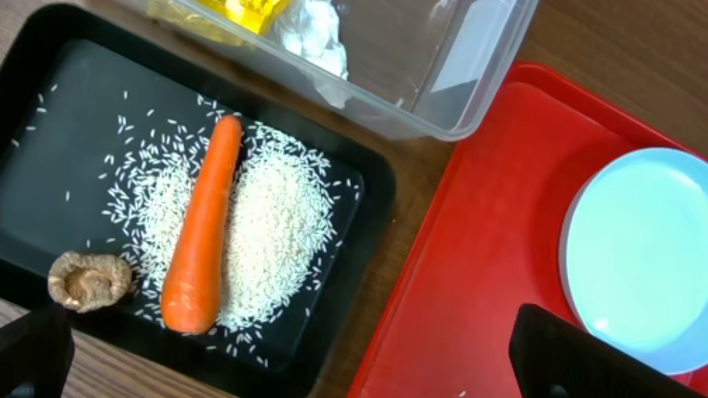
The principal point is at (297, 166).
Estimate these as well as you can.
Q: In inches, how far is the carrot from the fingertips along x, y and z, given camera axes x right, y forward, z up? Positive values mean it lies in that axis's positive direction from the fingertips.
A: (-2.6, 7.7, -2.0)
